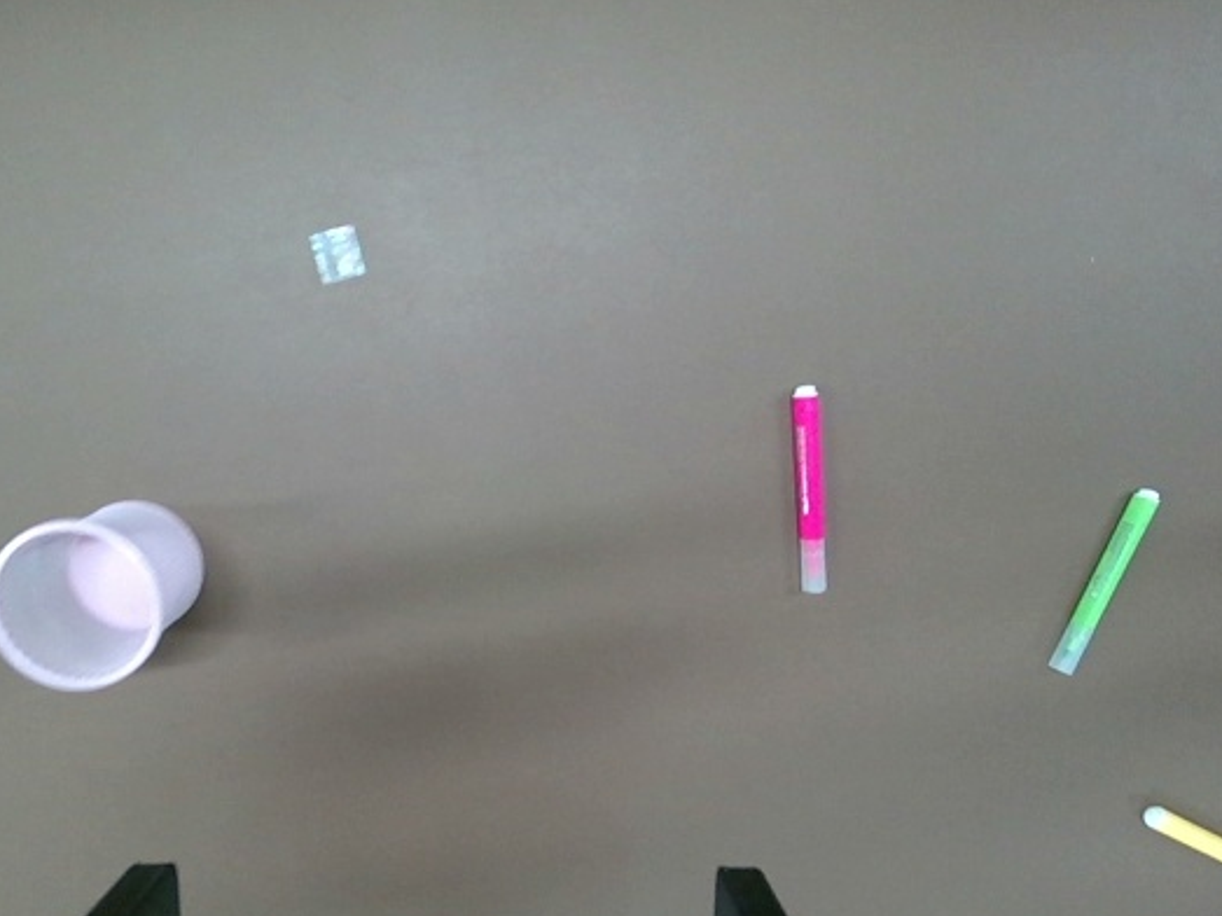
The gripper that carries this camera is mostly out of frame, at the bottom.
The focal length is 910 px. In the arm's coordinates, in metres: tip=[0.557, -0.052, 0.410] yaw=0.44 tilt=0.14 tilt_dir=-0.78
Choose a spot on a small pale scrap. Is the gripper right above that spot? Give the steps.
Small pale scrap: at (337, 248)
Going straight down, the gripper lands at: (458, 504)
Offset right in the image ≈ -0.066 m
Offset up in the image ≈ 0.154 m
Image right, in the arm's axes = (cos(yaw), sin(yaw)) = (cos(0.44), sin(0.44)) = (0.905, 0.426)
Image up, in the arm's axes = (-sin(yaw), cos(yaw)) = (-0.426, 0.905)
Move = offset right × image right + offset up × image up = -0.066 × (0.905, 0.426) + 0.154 × (-0.426, 0.905) = (-0.125, 0.111) m
New position = tip + move = (0.557, -0.052) + (-0.125, 0.111) = (0.432, 0.059) m
Distance to move = √((-0.125)² + 0.111²) = 0.167 m
Lined up (within 0.02 m)? 0.167 ≥ 0.02, so no
